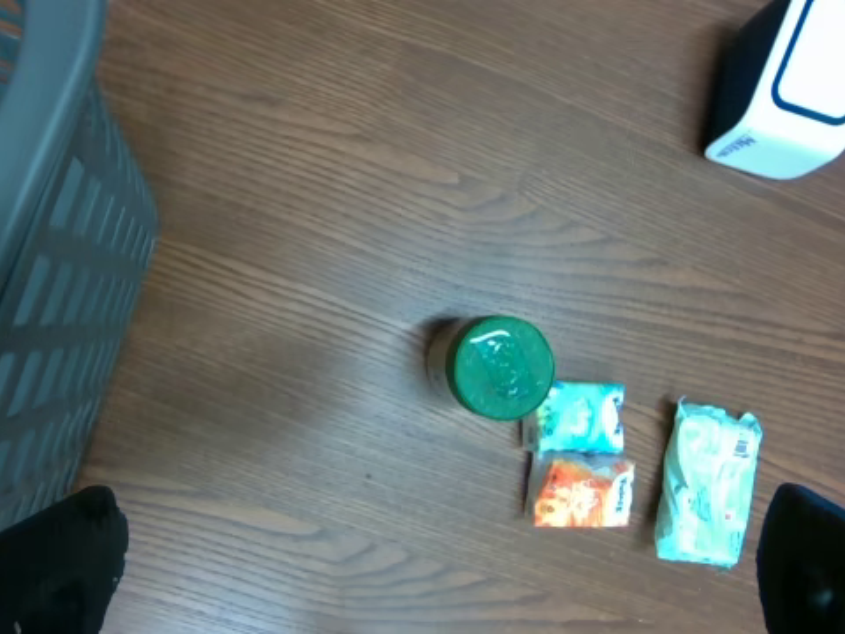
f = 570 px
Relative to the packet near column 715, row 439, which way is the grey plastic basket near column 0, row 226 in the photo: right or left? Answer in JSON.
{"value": "left"}

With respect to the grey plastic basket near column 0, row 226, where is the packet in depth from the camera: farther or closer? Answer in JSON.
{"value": "farther"}

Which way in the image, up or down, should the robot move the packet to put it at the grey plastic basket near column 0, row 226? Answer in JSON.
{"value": "up"}

